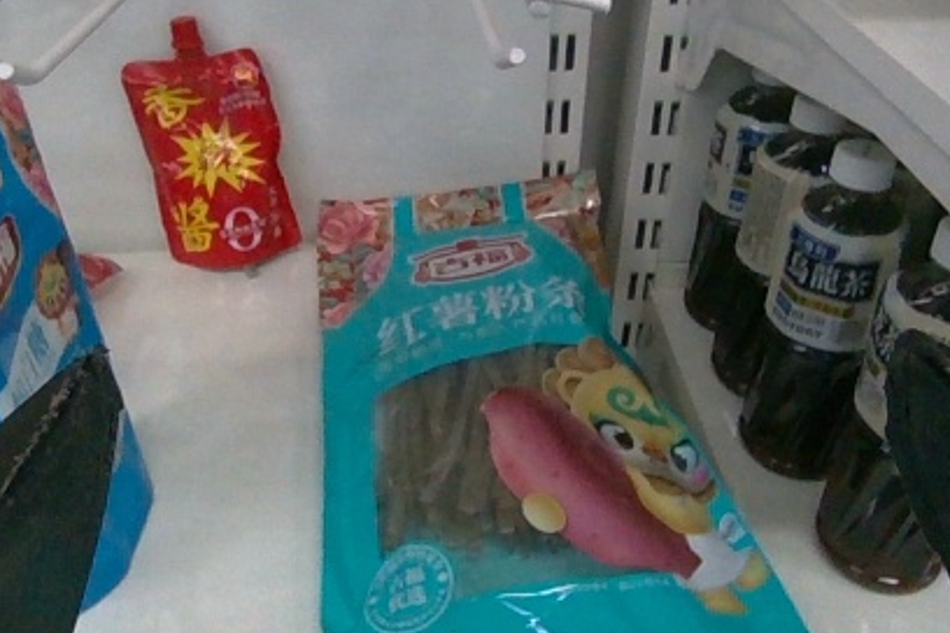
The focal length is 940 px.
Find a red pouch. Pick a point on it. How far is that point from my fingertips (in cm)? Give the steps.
Where the fingertips would meet: at (491, 396), depth ~ 10.0 cm
Red pouch: at (201, 108), depth ~ 63.0 cm
Ahead = object depth - fingertip depth = 63.0 - 10.0 = 53.0 cm
Right of the fingertips ~ -14.9 cm
Down from the fingertips ~ -7.4 cm
Straight-line distance = sqrt(ahead**2 + right**2 + down**2) = sqrt(53.0**2 + (-14.9)**2 + (-7.4)**2) = 55.5 cm
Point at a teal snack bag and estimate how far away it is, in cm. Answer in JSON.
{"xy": [543, 555], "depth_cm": 40.6}
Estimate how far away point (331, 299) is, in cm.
61.7
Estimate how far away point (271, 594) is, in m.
0.44
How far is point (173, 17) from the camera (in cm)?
61.0
